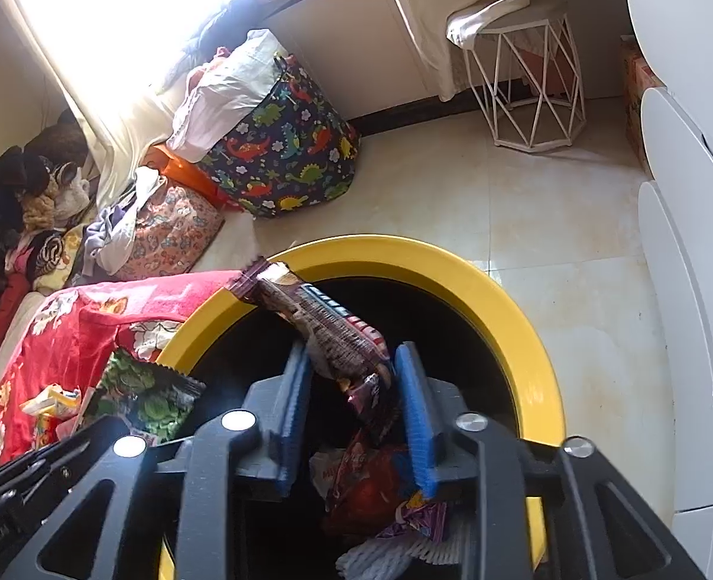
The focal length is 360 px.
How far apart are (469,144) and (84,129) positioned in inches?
73.67

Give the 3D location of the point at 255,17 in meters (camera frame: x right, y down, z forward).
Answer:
(-0.374, -0.995, 1.021)

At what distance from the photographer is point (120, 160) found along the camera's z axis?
4.580 feet

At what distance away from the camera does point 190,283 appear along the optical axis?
14.59 inches

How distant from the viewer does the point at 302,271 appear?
248mm

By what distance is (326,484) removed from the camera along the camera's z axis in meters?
0.33

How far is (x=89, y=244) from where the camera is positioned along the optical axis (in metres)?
1.24

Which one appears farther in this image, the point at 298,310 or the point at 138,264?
the point at 138,264

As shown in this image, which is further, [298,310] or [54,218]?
[54,218]

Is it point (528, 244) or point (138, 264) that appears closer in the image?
point (528, 244)

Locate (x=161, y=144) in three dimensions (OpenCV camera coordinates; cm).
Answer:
(-92.1, -66.6, 142.6)

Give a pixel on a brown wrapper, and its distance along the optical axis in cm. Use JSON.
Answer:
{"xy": [320, 318], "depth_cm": 11.6}

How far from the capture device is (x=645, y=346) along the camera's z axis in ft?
1.68

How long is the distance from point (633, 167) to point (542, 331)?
1.865 feet

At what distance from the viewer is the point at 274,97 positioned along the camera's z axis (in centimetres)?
96.9

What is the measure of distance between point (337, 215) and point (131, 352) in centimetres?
94.8

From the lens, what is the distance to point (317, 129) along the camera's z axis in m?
1.11

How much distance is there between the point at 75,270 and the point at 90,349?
1.47 metres
